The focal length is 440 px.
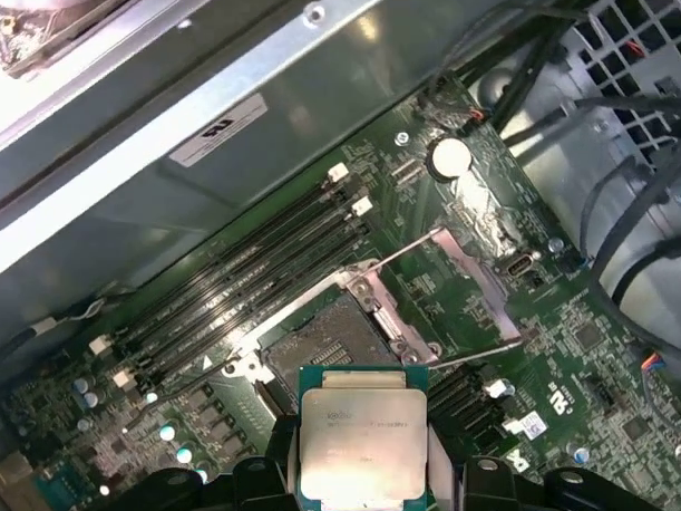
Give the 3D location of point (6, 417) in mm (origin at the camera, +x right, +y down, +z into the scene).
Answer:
(-180, 87, 232)

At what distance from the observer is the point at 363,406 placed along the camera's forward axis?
15.0 centimetres

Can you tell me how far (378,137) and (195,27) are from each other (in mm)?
162

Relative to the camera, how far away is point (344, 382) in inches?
6.04

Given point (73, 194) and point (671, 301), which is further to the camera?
point (671, 301)

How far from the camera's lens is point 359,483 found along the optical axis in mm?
149

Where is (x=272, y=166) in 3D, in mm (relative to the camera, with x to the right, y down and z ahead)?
(-31, -40, 200)

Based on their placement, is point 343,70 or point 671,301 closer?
point 343,70

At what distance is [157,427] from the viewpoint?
238mm

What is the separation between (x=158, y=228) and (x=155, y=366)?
98 millimetres

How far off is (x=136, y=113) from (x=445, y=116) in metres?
0.19

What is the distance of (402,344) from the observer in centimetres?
23.6

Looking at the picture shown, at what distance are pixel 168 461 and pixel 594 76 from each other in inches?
12.44

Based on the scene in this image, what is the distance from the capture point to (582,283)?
0.24 meters

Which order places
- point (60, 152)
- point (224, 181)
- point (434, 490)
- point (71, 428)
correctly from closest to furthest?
1. point (60, 152)
2. point (434, 490)
3. point (224, 181)
4. point (71, 428)

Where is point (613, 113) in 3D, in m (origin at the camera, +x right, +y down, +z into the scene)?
(0.153, -0.079, 0.247)

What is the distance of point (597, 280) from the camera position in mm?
221

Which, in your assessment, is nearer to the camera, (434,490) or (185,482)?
(185,482)

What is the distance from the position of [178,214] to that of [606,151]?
0.24 m

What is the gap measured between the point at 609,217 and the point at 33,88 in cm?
34.0

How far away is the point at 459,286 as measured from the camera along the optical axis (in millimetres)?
241

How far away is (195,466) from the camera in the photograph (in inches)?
9.24

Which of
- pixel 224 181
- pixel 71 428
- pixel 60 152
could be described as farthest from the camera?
pixel 71 428
